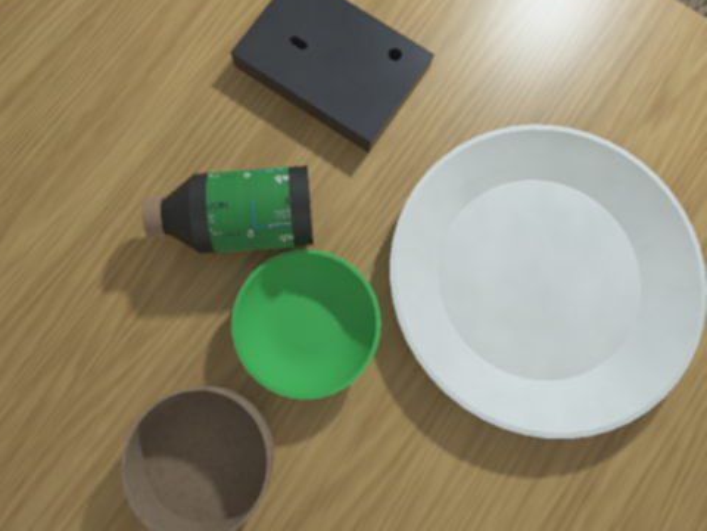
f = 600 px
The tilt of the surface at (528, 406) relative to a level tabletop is 27°.
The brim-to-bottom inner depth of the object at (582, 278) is 1.9 centimeters.
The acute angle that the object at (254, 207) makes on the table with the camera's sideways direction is 5°.
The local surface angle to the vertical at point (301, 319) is 90°.
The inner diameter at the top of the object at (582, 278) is 23.3 centimeters.
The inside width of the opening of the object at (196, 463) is 9.7 centimeters.
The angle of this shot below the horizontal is 80°.
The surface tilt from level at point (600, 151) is 29°.
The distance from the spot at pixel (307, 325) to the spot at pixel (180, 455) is 13.4 centimeters.
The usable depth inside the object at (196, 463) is 4.1 centimeters.
